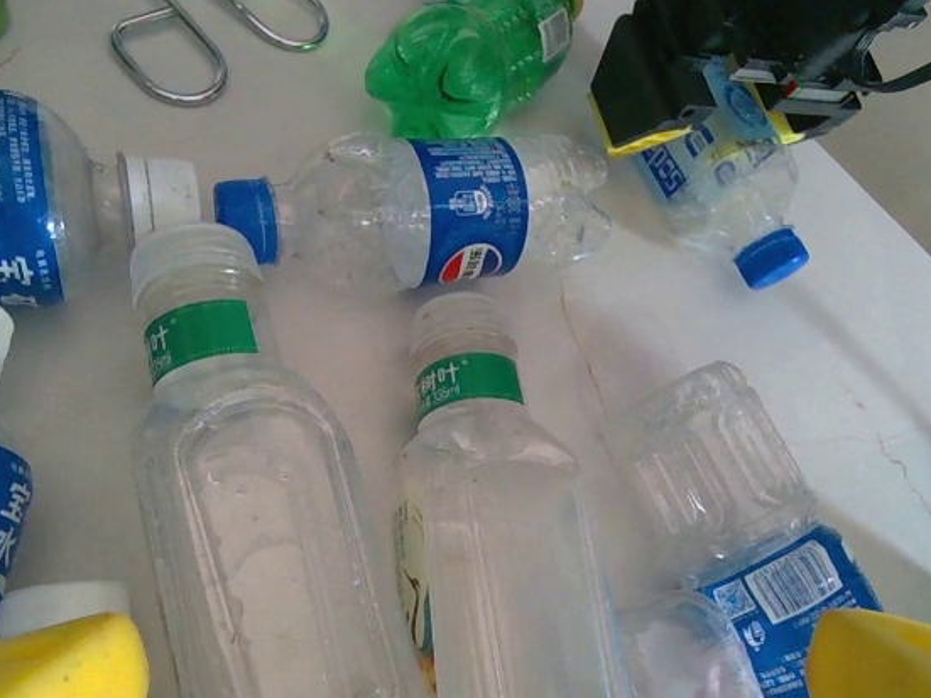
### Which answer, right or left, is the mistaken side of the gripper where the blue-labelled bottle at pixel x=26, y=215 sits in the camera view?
right

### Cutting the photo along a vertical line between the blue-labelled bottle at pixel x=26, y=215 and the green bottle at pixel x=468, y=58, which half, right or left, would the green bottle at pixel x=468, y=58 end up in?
right

